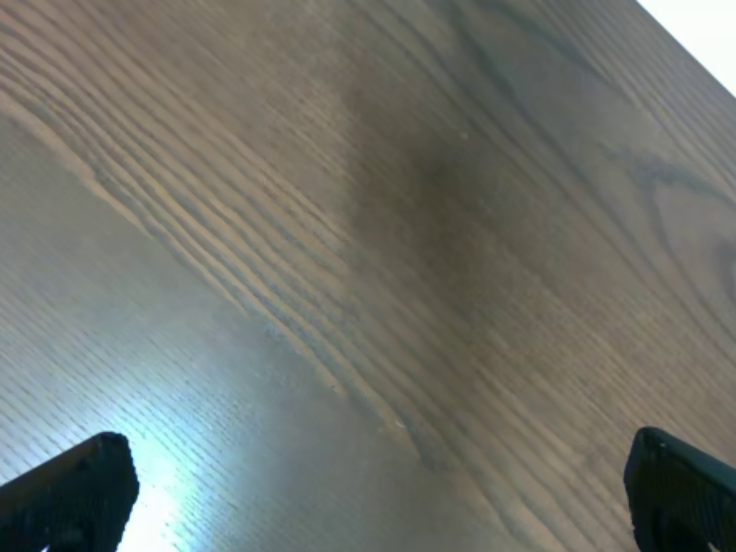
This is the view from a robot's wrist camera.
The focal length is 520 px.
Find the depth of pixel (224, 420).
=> 31.4 centimeters.
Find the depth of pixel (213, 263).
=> 32.0 centimeters.
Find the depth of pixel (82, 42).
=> 31.6 centimeters.
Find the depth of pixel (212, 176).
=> 32.3 centimeters.
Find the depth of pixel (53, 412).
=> 29.9 centimeters.
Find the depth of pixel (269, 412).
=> 31.9 centimeters.
